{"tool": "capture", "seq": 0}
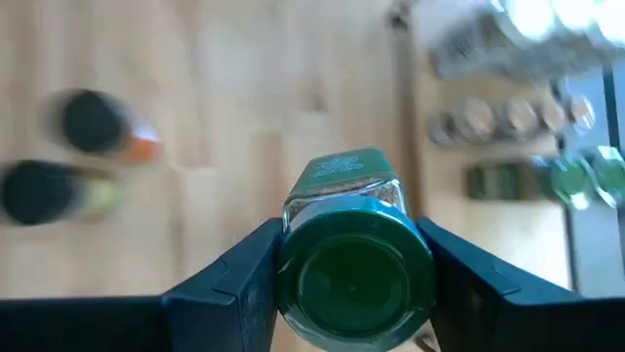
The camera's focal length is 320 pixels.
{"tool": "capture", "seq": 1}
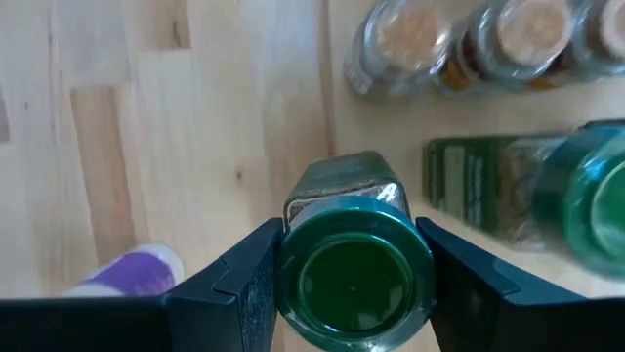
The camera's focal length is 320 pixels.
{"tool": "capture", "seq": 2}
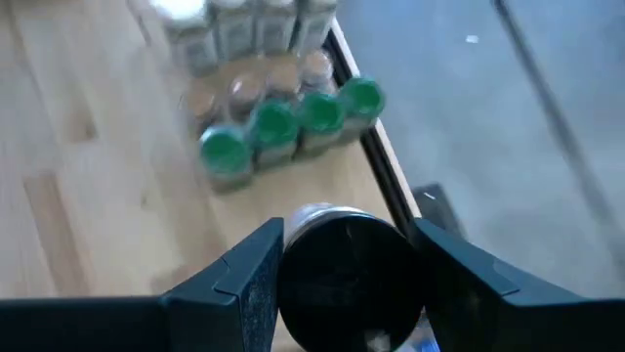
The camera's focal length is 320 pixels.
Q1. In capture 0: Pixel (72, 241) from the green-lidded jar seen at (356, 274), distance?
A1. Approximately 13.0in.

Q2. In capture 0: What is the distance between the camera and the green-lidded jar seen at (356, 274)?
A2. Approximately 3.2in.

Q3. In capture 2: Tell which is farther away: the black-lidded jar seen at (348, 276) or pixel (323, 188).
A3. Pixel (323, 188).

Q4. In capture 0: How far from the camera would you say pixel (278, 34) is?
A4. Approximately 14.3in.

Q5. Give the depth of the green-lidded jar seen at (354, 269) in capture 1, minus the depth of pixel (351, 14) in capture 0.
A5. -12.1in.

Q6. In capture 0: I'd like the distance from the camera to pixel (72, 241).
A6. Approximately 11.8in.

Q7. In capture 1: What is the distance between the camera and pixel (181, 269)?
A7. Approximately 9.2in.

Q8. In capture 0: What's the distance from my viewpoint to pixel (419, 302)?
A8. Approximately 3.3in.

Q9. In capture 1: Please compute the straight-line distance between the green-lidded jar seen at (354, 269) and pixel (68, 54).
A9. Approximately 9.9in.

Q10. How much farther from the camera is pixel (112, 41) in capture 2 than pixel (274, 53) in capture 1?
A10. 6.9in.

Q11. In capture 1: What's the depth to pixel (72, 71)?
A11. Approximately 8.6in.

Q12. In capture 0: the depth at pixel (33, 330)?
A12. Approximately 1.4in.

